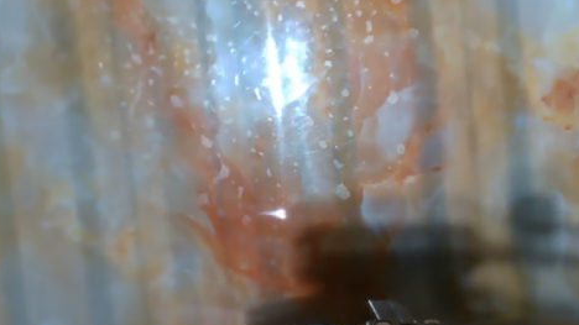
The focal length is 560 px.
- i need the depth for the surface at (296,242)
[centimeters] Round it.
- 30 centimeters
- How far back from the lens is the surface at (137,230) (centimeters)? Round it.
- 30 centimeters
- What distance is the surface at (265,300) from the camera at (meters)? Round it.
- 0.30 meters
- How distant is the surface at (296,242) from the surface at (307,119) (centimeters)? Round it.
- 7 centimeters
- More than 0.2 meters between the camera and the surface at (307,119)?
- yes
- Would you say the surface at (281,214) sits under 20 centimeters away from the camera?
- no
